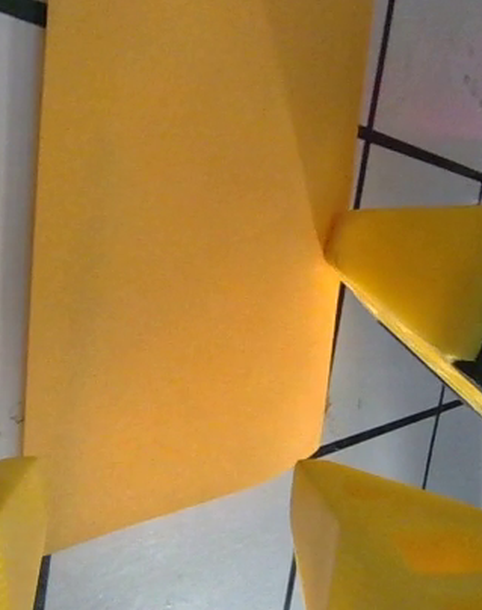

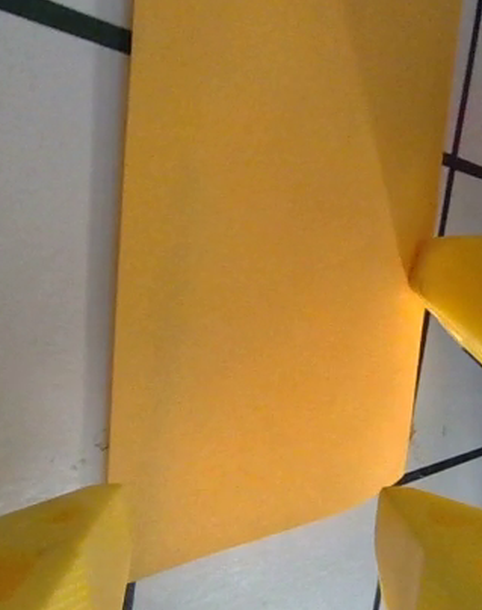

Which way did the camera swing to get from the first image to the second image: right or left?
left
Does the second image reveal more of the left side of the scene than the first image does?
yes
